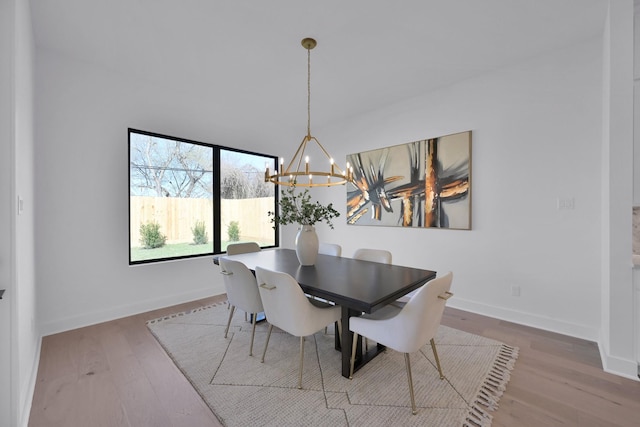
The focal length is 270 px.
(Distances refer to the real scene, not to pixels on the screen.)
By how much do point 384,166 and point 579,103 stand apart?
6.81 ft

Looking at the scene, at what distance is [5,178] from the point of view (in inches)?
54.1

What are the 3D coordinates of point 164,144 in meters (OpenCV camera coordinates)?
(-2.00, -0.89, 3.43)

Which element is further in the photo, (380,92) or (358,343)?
(380,92)

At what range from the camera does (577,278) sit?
101 inches

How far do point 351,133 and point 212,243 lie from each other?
2.77m

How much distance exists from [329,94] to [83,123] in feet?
9.19

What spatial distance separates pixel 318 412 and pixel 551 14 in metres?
3.41

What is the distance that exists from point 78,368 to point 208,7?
2.95 metres

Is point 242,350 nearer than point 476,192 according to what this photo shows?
Yes

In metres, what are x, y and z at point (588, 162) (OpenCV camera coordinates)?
(2.51, -0.48, 2.49)

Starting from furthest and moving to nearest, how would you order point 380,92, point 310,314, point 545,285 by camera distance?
point 380,92 → point 545,285 → point 310,314

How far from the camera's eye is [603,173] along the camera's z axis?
234 cm

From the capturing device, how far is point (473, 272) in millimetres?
3160

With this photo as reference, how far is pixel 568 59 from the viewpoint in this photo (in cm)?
257

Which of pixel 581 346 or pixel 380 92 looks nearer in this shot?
pixel 581 346

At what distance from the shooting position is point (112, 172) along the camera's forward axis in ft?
9.84

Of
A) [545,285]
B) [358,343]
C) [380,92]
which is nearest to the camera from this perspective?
[358,343]

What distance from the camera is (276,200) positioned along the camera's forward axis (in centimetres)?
474

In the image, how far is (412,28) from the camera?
2291 mm

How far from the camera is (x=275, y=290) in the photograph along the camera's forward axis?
1.81m

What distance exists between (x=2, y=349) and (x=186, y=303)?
7.17 ft

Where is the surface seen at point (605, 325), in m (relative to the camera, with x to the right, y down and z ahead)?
(2.36, 0.93, 2.21)
